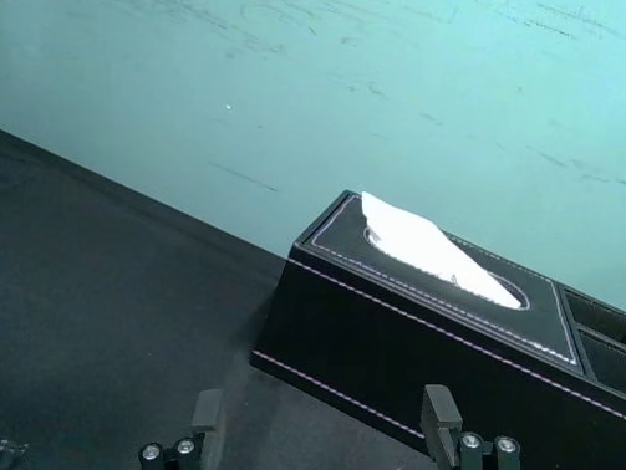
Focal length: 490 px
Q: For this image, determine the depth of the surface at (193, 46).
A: I'd estimate 0.680 m.
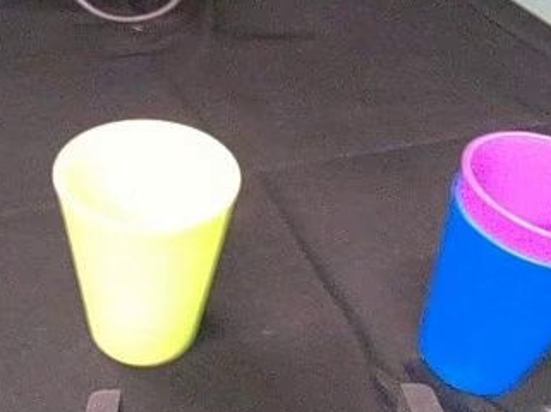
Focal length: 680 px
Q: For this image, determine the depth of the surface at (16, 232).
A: I'd estimate 0.314 m.
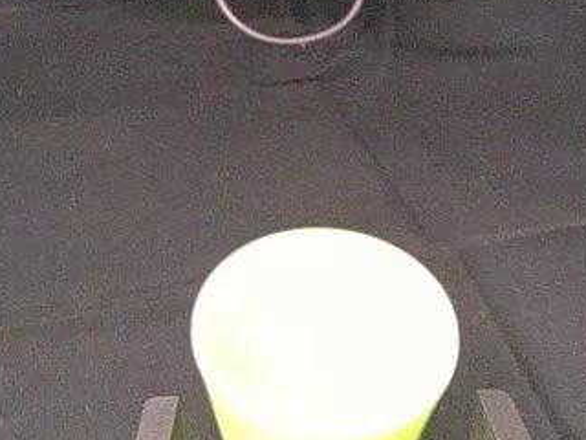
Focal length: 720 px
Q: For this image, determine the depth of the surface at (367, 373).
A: I'd estimate 0.200 m.
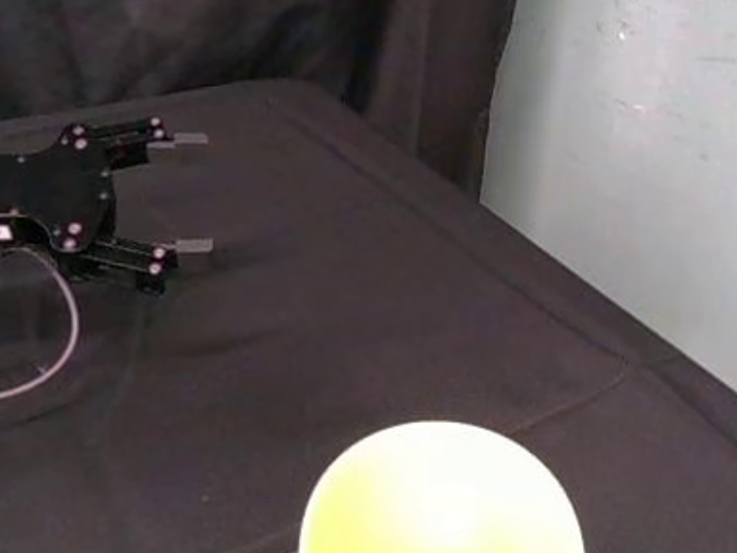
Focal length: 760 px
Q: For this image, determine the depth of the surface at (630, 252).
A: I'd estimate 0.867 m.
